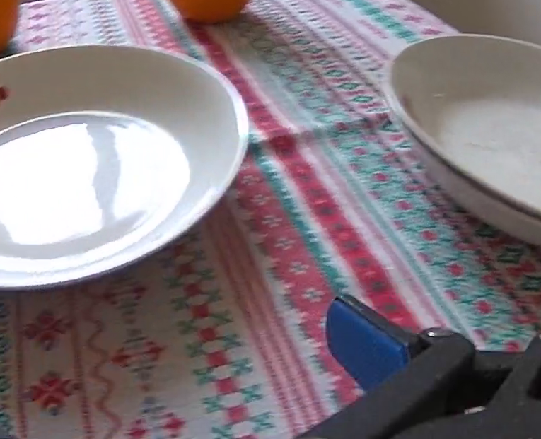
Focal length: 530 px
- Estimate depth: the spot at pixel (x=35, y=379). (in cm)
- The depth is 16.4 centimeters.
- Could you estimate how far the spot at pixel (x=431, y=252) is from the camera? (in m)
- The camera is 0.223 meters from the spot at pixel (x=431, y=252).
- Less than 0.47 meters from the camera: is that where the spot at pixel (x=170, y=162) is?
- yes
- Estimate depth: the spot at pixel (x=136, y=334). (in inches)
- 7.2 inches or so.
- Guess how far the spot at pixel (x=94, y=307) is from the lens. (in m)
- Approximately 0.190 meters.
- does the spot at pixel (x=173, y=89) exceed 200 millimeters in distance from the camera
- yes
